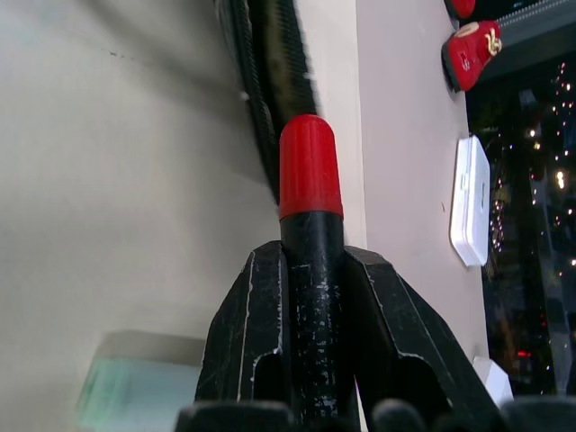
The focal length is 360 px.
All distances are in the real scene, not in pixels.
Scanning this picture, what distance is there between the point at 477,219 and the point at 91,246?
52.2cm

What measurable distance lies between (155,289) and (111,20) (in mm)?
121

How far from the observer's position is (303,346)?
74mm

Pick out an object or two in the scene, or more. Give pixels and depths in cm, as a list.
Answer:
- red marker (311, 166): 9.5 cm

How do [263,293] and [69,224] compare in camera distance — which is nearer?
[263,293]

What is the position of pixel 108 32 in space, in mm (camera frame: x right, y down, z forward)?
(-77, -80, 154)

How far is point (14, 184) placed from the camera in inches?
4.76

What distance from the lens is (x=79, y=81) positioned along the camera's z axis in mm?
142

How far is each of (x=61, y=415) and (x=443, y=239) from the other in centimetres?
47.9

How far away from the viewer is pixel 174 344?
156 mm

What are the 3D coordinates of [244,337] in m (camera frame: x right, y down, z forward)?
(-0.007, 0.021, 0.060)

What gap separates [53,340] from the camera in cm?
12.3

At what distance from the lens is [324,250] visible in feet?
0.28

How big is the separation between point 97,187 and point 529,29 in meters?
1.03

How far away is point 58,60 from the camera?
0.450 ft

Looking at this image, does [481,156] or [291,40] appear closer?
[291,40]

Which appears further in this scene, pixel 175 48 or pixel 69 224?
pixel 175 48

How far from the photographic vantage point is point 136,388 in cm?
13.8
